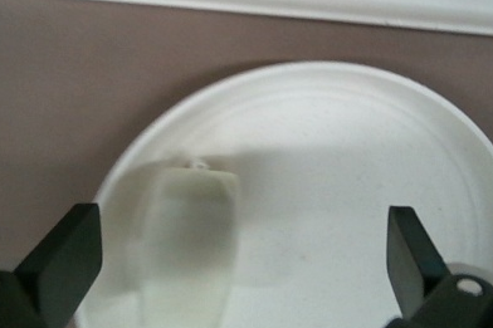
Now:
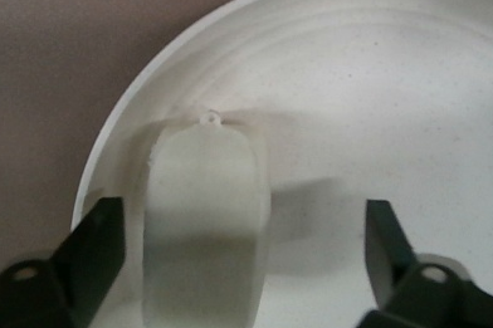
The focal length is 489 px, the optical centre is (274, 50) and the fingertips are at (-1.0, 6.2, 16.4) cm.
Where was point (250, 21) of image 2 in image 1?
[234, 93]
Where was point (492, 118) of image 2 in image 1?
[407, 172]
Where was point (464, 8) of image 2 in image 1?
[393, 93]
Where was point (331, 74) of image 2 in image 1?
[290, 132]
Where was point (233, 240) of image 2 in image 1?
[213, 257]
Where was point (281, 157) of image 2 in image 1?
[248, 194]
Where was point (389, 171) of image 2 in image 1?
[328, 208]
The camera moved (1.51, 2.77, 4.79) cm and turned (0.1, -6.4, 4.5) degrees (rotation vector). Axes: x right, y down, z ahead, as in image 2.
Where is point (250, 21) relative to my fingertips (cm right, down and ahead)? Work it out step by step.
Same point in image 1: (234, 93)
Lens distortion: small
With the camera's turn undone = (234, 93) rotated by (-0.1, 6.4, -4.5) degrees = (292, 95)
Parallax in y = 95 - 21 = 74 px
Pixels from centre = 95 - 50 = 45 px
Depth = (focal length * move down - pixels from centre * move ahead) / parallax = (489 * 2.77 - 45 * 4.79) / 74 = (1354.53 - 215.55) / 74 = 1138.98 / 74 = 15.4 cm
Right of the camera = (x - centre x) * depth / focal length = (250 - 274) * 15.4 / 489 = -0.8 cm
Down from the camera = (y - centre y) * depth / focal length = (21 - 50) * 15.4 / 489 = -0.9 cm
From the fingertips = (right, down, depth) - fingertips = (-0.8, -0.9, 15.4) - (-1.0, 6.2, 16.4) = (0.2, -7.1, -1.0) cm
Between the fingers? no
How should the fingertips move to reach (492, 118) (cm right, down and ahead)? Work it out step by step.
Same point in image 1: (407, 172)
Lens distortion: small
With the camera's turn undone = (407, 172) rotated by (-0.1, 6.4, -4.5) degrees = (478, 164)
Parallax in y = 164 - 118 = 46 px
Pixels from centre = 164 - 50 = 114 px
Depth = (focal length * move down - pixels from centre * move ahead) / parallax = (489 * 2.77 - 114 * 4.79) / 46 = (1354.53 - 546.06) / 46 = 808.47 / 46 = 17.6 cm
Right of the camera = (x - centre x) * depth / focal length = (492 - 274) * 17.6 / 489 = 7.8 cm
Down from the camera = (y - centre y) * depth / focal length = (118 - 50) * 17.6 / 489 = 2.4 cm
From the fingertips = (right, down, depth) - fingertips = (7.8, 2.4, 17.6) - (-1.0, 6.2, 16.4) = (8.8, -3.8, 1.2) cm
Between the fingers? no
